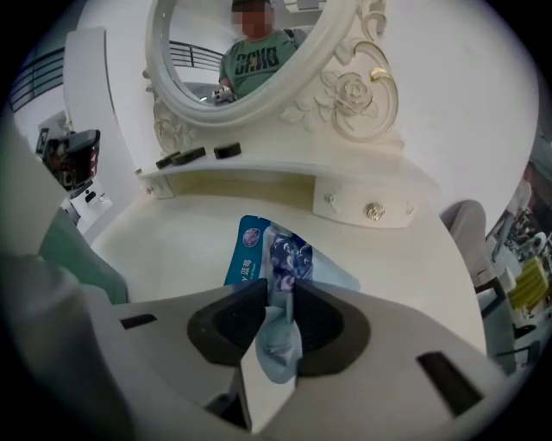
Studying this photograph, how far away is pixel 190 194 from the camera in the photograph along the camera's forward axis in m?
0.327

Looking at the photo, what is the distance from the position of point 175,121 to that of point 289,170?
1.310 ft

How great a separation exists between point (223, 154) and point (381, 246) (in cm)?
29.3

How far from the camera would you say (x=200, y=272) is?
15.7 centimetres

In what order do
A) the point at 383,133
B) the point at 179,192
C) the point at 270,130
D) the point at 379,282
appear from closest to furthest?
the point at 379,282
the point at 383,133
the point at 270,130
the point at 179,192

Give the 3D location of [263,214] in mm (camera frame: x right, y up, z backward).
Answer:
(-27, 6, -235)

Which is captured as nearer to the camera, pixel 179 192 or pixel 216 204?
pixel 216 204

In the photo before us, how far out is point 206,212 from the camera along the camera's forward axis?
0.258 metres

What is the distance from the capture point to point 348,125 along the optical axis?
0.621 feet

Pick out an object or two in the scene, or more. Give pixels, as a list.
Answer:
- blue sachet (251,252)

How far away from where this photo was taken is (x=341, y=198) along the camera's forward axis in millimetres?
172

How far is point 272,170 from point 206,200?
0.208m

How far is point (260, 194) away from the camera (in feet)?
0.934

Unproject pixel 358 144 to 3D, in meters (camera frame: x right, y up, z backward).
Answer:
(0.152, 0.139, -0.206)

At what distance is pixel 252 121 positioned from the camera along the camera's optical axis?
0.761 ft

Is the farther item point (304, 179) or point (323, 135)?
point (304, 179)

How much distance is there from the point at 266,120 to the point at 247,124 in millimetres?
46

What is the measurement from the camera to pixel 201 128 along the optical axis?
0.268 m
